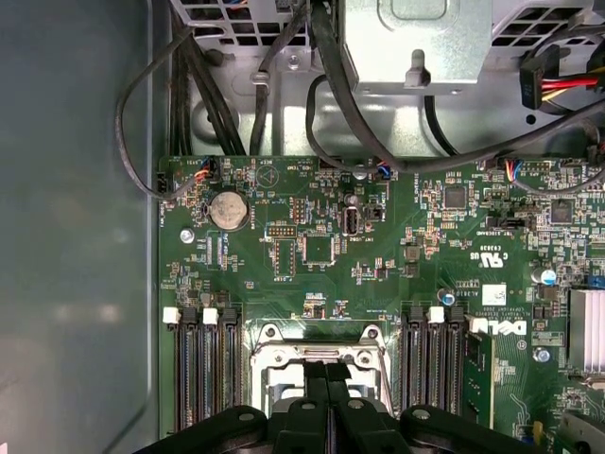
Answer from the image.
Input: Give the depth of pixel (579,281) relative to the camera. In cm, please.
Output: 20.2 cm.
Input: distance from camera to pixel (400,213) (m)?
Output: 0.204 m.
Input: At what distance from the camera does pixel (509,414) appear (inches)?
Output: 8.1 in.
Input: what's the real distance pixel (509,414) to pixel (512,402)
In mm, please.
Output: 7 mm.
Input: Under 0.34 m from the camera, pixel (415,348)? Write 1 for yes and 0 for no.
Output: 1
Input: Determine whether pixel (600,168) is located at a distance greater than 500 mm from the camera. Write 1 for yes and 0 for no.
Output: 0
